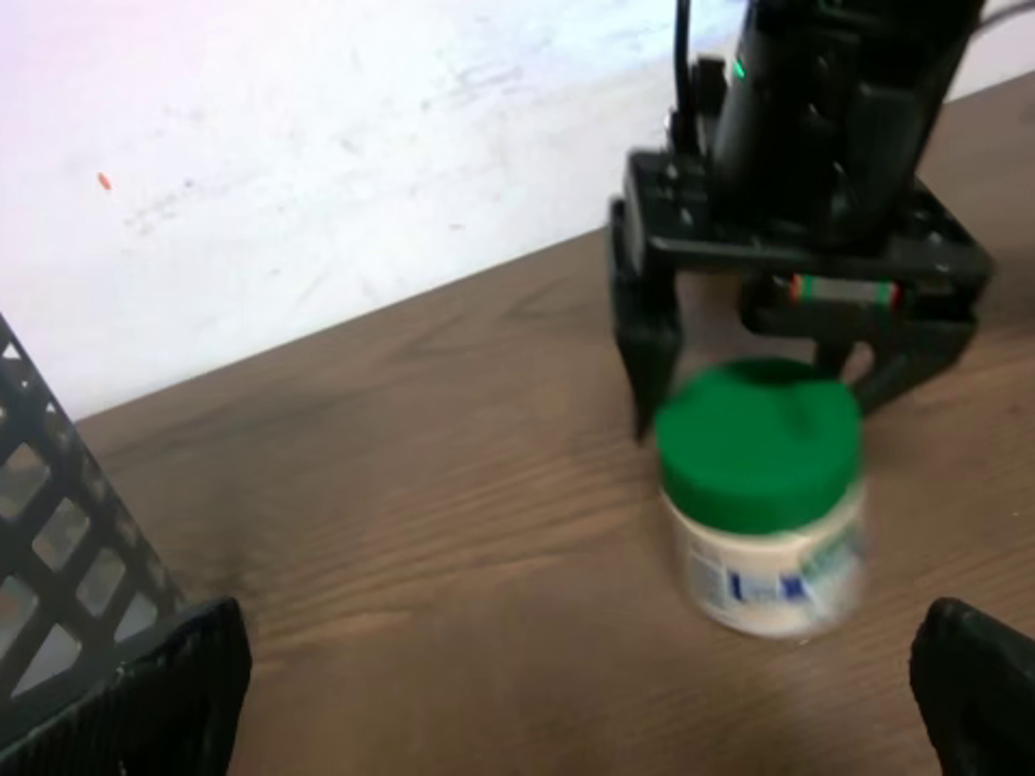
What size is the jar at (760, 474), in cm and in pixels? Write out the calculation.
Real size ~ 10.0 cm
Endpoints: (754, 361), (770, 635)
Size in the image = sqrt((770 - 754)**2 + (635 - 361)**2) = 274 px
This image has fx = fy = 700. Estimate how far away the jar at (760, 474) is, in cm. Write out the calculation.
Distance = focal length * real size / size in the image = 700 * 10.0 / 274 = 25.5 cm
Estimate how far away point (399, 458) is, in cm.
42.0
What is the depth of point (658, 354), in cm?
21.4
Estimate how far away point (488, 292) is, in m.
0.574
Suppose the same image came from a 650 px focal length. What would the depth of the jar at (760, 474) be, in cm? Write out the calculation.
Distance = focal length * real size / size in the image = 650 * 10.0 / 274 = 23.7 cm
